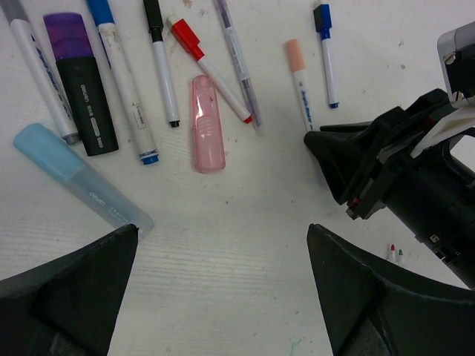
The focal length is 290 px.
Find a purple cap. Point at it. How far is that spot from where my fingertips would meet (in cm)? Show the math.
Where the fingertips would meet: pixel (226, 228), depth ≈ 14.8 cm
Purple cap: pixel (64, 34), depth ≈ 20.9 cm
Ahead = object depth - fingertip depth = 20.9 - 14.8 = 6.1 cm
Right of the fingertips ≈ -12.2 cm
Down from the fingertips ≈ -13.1 cm
Straight-line distance = √(ahead² + right² + down²) = √(6.1² + (-12.2)² + (-13.1)²) = 18.9 cm
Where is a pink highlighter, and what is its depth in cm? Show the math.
Pixel: (208, 125)
Opposite edges: (202, 75), (210, 171)
Size in the image = √((210 - 202)² + (171 - 75)²) = 96 px
Real size ≈ 8.5 cm
Depth = focal length × real size / size in the image = 290 × 8.5 / 96 = 25.7 cm
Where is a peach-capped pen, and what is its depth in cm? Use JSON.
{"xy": [300, 85], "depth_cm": 29.6}
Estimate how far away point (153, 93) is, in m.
0.246
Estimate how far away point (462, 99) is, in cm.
15.2
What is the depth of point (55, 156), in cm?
20.9
